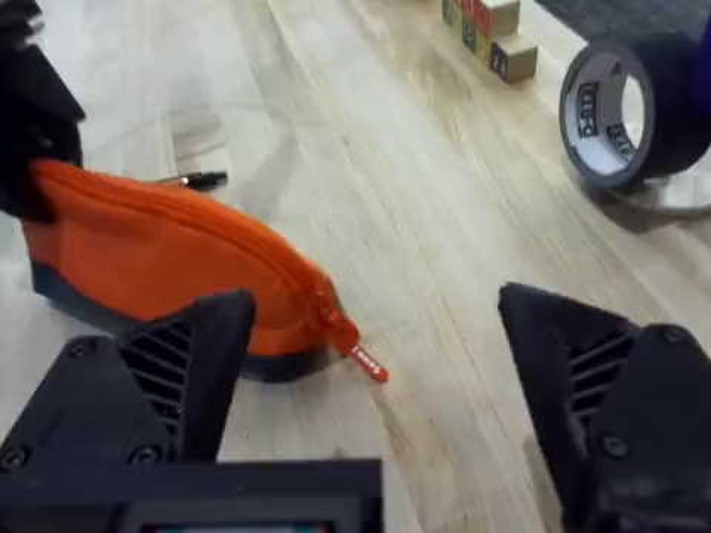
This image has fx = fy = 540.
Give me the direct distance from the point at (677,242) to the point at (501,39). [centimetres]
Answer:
24.6
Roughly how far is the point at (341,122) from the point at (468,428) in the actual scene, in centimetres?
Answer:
30.1
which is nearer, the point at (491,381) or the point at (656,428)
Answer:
point at (656,428)
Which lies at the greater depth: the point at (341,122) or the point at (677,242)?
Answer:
point at (341,122)
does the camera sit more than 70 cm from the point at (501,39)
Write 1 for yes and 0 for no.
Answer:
0
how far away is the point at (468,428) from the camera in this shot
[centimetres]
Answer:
29.4
